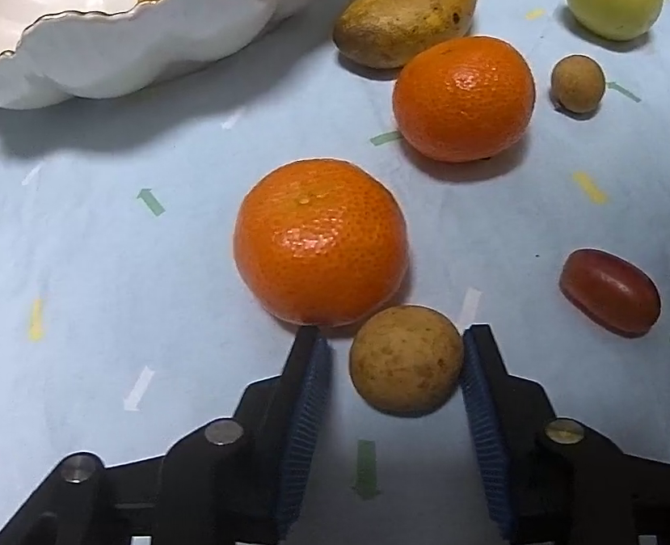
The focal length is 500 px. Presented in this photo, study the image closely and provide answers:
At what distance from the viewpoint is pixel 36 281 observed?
0.513 feet

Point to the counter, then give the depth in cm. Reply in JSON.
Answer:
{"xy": [74, 277], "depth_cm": 15.6}

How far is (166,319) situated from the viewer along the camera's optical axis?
144 millimetres

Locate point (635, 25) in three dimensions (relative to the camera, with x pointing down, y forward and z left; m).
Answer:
(-0.106, 0.168, -0.130)

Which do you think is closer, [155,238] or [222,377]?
[222,377]

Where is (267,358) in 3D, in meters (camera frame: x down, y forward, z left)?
(0.024, 0.134, 0.018)

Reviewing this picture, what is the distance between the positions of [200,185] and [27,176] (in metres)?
0.090

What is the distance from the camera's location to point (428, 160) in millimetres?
164

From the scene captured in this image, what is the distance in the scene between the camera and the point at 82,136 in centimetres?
19.5

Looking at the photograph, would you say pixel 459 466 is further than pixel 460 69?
No

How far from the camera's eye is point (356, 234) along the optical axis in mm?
116

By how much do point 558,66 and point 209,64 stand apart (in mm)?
147

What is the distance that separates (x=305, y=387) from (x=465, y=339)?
0.137 ft

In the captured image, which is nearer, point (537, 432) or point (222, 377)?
point (537, 432)

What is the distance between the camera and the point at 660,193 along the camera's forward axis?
14.2 centimetres

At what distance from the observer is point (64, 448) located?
4.89 inches

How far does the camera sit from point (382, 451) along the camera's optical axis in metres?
0.116

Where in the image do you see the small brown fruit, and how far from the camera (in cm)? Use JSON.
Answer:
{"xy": [405, 369], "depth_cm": 10.6}

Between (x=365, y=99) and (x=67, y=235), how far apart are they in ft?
0.413

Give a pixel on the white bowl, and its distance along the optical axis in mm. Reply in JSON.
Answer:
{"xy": [100, 43], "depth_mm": 140}
